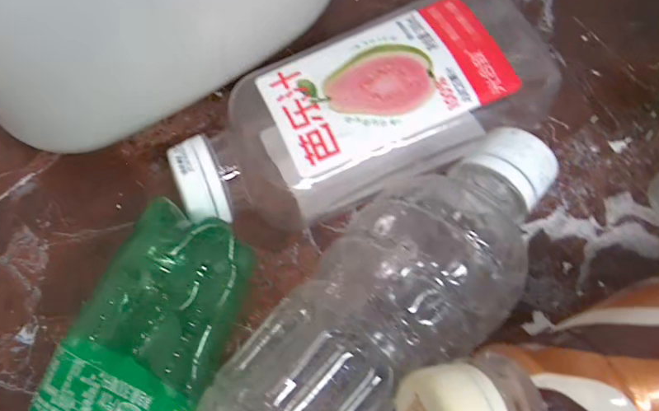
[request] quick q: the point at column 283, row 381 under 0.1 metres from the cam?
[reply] nope
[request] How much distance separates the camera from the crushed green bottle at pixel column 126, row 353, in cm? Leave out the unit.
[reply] 20.7
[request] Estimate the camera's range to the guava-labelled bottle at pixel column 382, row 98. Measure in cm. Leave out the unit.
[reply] 25.3
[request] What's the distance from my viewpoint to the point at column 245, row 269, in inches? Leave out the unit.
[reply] 9.2
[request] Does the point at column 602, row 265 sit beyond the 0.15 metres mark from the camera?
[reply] yep
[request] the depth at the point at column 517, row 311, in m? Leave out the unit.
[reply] 0.275
